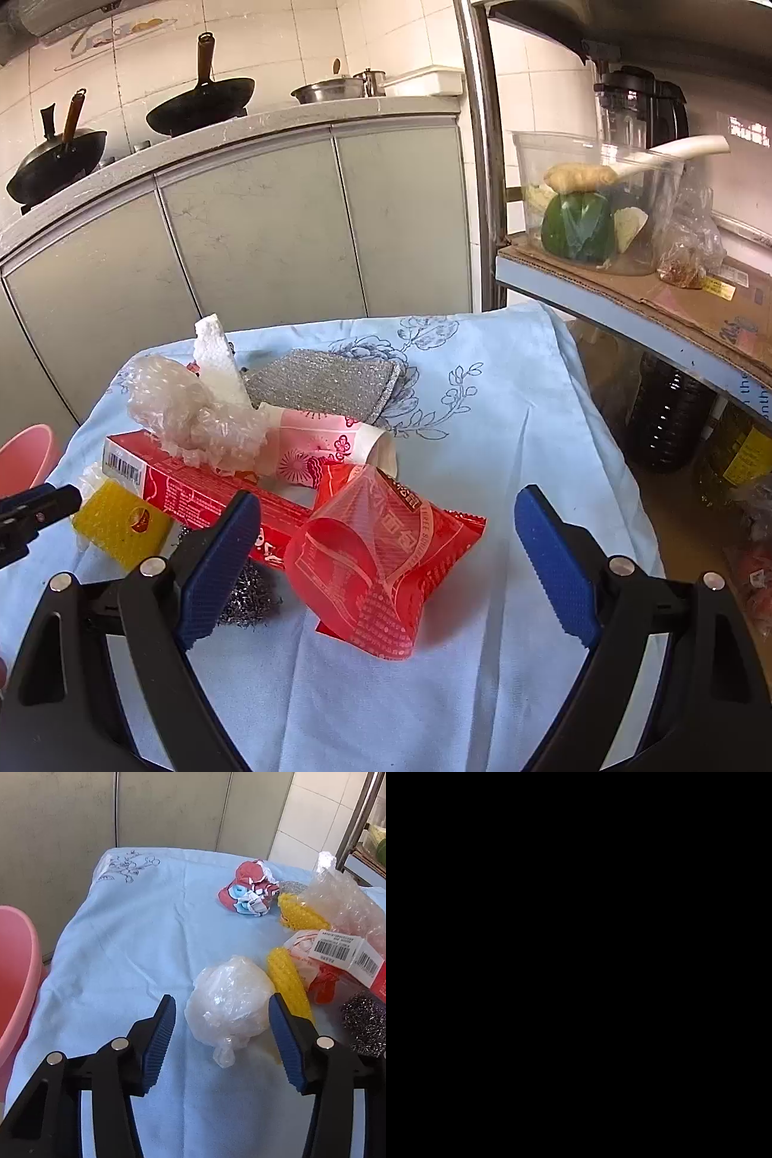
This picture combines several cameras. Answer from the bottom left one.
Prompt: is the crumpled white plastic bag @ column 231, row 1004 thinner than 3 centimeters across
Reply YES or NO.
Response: NO

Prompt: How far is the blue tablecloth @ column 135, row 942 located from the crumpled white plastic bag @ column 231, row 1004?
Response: 11.8 centimeters

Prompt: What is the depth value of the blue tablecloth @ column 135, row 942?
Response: 20.4 centimeters

